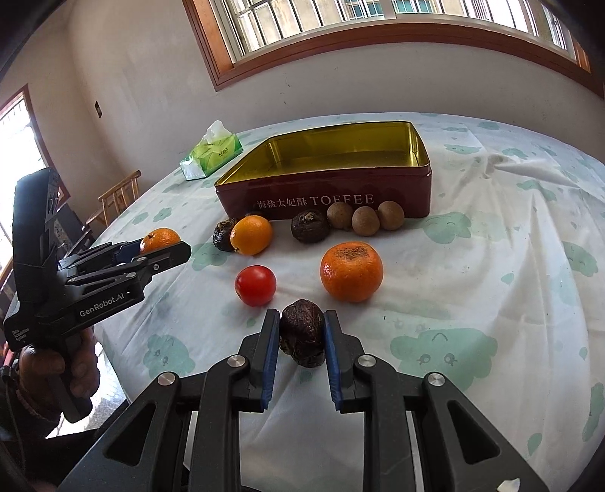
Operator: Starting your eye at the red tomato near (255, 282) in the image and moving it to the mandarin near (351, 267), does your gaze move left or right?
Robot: Right
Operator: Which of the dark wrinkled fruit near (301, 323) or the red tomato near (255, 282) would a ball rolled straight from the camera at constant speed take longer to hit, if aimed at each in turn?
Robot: The red tomato
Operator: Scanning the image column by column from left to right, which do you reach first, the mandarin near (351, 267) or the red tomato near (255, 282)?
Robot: The red tomato
